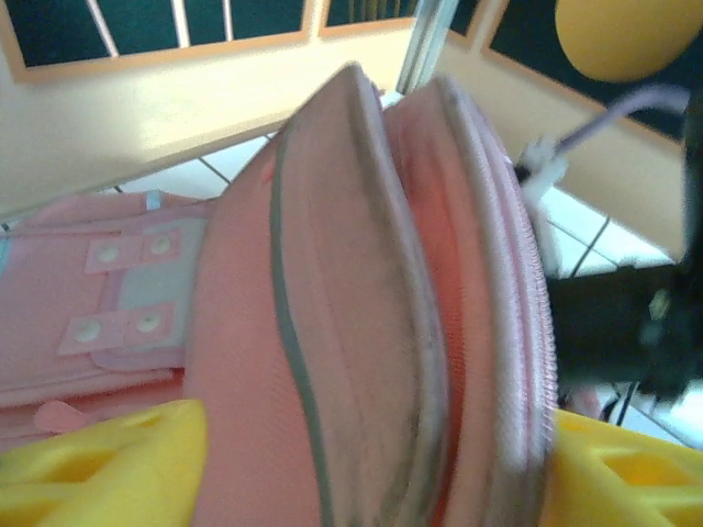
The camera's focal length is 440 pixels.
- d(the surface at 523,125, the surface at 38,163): 26 in.
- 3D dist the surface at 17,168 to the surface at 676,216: 31 in.
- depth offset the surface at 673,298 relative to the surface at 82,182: -10 in.
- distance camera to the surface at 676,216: 24 in.
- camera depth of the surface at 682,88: 22 in.
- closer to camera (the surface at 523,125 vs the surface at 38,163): The surface at 38,163.
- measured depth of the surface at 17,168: 15 in.
